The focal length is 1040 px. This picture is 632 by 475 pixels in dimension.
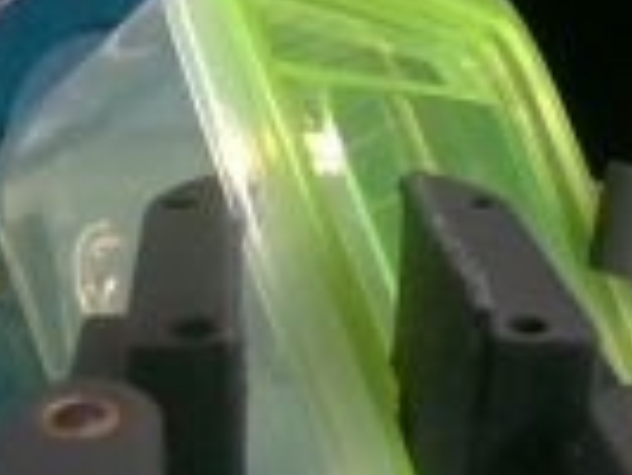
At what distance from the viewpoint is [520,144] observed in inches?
9.32

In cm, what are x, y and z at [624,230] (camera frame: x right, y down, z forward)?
(6.4, -0.1, 21.9)

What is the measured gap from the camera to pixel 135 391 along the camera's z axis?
7.6 cm

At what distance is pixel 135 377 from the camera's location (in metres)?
0.080

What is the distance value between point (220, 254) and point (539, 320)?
30 millimetres

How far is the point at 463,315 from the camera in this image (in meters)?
0.088

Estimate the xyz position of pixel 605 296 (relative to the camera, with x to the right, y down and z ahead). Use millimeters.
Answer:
(70, 15, 256)

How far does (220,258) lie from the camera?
95 mm

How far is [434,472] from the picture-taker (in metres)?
0.093

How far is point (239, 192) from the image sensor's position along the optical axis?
0.370ft

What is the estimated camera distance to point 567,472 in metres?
0.081

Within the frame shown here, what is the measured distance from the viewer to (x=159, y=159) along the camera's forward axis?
0.146 metres

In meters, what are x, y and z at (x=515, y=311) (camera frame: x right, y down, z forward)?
(0.016, 0.006, 0.085)
